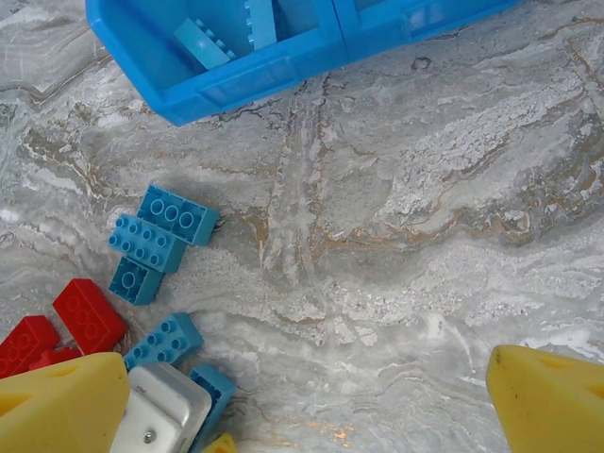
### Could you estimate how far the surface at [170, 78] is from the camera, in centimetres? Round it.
29

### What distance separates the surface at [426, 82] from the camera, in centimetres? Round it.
28

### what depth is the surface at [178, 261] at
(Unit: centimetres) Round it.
31

